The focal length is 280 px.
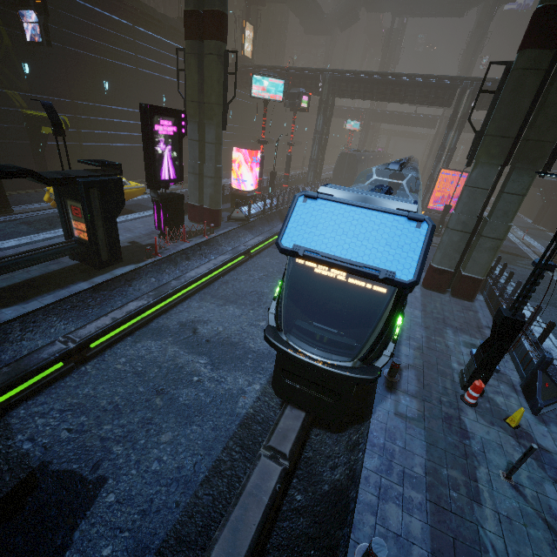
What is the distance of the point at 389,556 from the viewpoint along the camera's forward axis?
4.40 meters

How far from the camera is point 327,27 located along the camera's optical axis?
184ft

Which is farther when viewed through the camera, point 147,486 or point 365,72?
point 365,72

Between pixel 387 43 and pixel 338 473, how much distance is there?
246 ft

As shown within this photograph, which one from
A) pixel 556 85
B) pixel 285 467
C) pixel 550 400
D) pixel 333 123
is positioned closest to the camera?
pixel 285 467

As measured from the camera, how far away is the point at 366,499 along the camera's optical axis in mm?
5066

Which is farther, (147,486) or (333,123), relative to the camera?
(333,123)

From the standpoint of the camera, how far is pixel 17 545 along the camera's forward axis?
15.6ft

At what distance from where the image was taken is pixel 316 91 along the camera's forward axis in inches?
1217

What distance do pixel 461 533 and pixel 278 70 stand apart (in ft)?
131

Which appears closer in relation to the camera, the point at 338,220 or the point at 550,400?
the point at 338,220

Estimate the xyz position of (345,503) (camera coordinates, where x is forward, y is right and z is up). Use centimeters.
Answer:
(526, 126, -425)

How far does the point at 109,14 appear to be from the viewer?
68.3ft

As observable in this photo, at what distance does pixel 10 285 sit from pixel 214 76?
12514mm

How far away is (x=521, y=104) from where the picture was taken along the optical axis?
965 cm

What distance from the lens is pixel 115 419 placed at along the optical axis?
6930 mm

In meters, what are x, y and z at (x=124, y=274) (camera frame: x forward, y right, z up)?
(11.13, -6.18, 0.16)

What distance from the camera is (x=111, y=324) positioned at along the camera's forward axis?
8898 millimetres

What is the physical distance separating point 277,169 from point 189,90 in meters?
37.2

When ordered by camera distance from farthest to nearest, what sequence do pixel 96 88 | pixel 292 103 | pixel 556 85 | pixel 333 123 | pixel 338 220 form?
pixel 333 123
pixel 292 103
pixel 96 88
pixel 556 85
pixel 338 220

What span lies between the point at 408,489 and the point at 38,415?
846cm

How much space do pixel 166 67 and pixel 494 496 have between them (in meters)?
35.2

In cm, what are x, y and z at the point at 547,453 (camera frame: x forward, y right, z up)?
(636, 615, -401)
